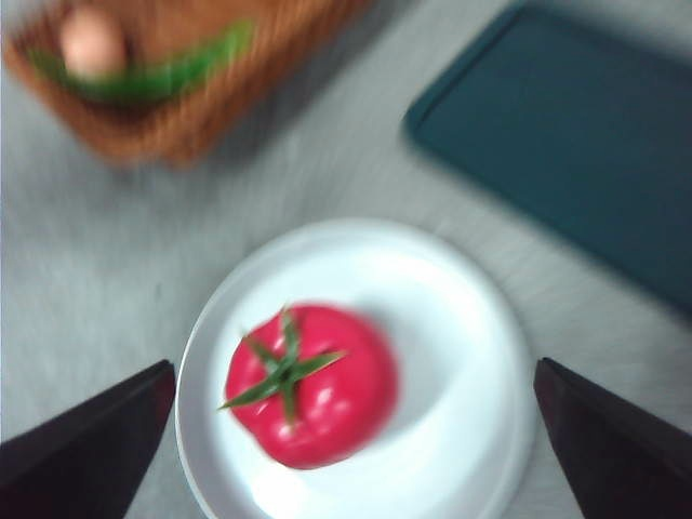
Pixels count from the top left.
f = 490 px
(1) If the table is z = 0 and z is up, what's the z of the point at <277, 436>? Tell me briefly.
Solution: It's 0.054 metres up.
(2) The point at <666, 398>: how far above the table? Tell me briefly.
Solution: Its height is 0.000 metres.
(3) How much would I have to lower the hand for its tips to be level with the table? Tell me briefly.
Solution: I'd estimate 0.148 metres.
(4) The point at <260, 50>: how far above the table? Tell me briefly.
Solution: It's 0.059 metres up.
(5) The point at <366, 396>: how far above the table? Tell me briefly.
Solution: Its height is 0.052 metres.
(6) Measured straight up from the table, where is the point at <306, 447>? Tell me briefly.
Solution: Its height is 0.052 metres.
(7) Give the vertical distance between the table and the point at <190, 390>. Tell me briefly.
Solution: Its height is 0.015 metres.
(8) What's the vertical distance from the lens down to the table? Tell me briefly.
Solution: The camera is at 0.271 metres.
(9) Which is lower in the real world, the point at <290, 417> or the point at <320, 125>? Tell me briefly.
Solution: The point at <320, 125> is lower.
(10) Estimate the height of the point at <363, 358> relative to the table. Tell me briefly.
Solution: Its height is 0.053 metres.
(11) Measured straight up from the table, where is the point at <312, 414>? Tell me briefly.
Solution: It's 0.057 metres up.
